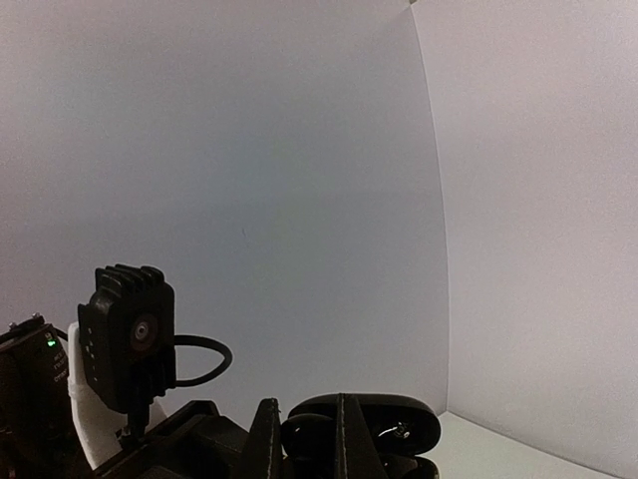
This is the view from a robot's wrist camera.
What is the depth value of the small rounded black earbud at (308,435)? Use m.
0.073 m
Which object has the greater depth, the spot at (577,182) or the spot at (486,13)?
The spot at (486,13)
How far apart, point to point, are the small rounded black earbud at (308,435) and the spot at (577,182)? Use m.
0.540 m
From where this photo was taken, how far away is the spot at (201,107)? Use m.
0.429 m
